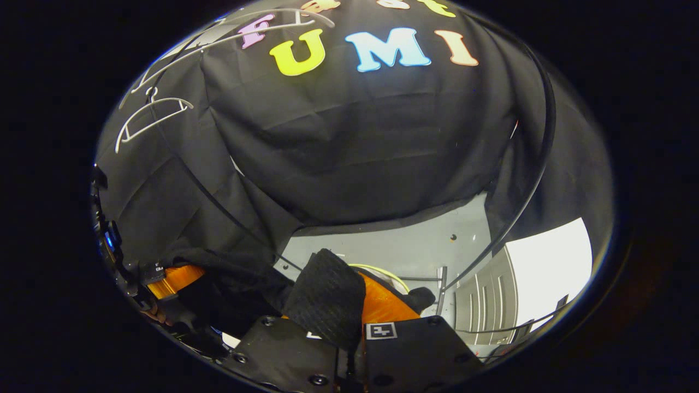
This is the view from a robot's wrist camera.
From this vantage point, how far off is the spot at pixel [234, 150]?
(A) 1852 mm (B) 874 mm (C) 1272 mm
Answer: B
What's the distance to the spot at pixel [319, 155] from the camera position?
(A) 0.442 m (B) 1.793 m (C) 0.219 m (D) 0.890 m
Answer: D
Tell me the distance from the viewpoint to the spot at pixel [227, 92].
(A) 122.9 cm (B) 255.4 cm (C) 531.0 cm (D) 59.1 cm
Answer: D
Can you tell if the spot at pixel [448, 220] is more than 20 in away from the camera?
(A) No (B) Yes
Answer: B
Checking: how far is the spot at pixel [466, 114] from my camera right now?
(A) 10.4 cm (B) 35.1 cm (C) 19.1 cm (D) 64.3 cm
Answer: D
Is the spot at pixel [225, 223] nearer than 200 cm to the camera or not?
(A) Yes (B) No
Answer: A
